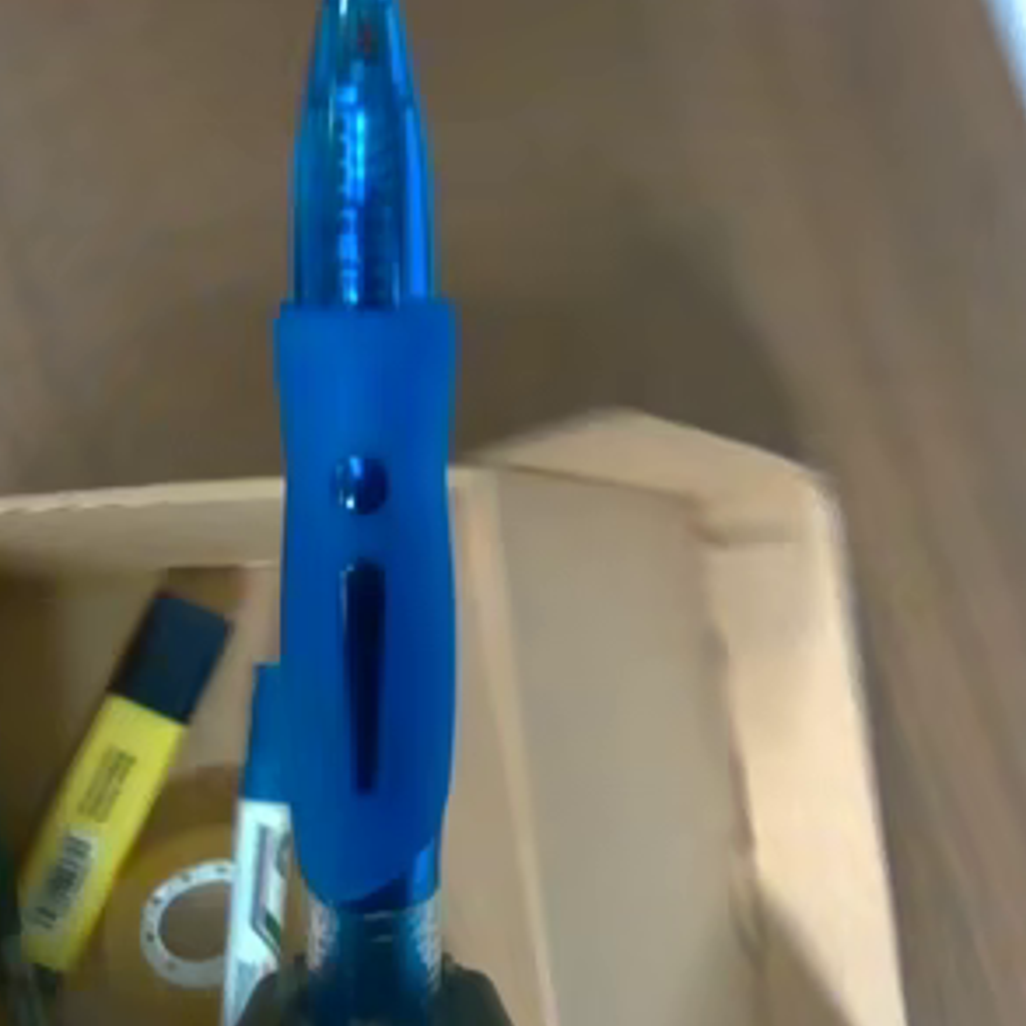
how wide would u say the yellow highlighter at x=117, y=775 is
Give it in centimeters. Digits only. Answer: 2.4
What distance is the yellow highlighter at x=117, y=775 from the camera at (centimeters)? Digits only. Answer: 31.9
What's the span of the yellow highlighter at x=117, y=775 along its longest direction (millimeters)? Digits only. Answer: 107
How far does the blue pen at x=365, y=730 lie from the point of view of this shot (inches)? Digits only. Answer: 3.0
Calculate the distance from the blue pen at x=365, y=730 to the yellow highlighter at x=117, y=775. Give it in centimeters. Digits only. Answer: 25.5
